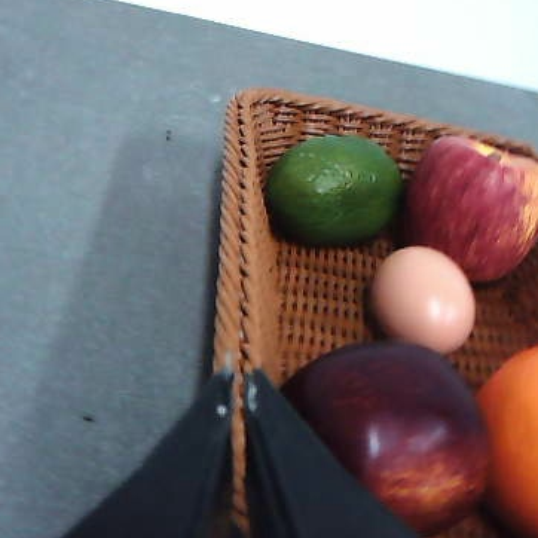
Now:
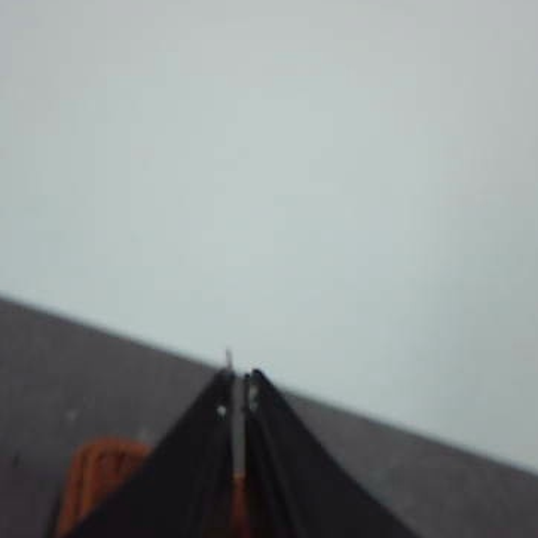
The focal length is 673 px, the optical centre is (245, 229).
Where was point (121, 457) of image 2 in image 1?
[276, 103]
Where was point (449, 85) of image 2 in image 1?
out of view
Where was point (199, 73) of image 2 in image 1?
out of view
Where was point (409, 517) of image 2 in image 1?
out of view
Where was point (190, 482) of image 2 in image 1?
on the gripper
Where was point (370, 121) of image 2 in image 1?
out of view
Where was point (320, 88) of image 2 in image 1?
out of view
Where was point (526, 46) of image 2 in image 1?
out of view
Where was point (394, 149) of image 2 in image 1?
out of view
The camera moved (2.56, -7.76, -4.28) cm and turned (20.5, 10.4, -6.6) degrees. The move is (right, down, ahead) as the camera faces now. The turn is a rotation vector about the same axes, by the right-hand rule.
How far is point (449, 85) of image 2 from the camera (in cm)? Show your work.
Same point in image 1: out of view, so can't triangulate
Depth ≈ 76.0 cm
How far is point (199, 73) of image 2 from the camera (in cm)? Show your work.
Same point in image 1: out of view, so can't triangulate
Depth ≈ 72.0 cm
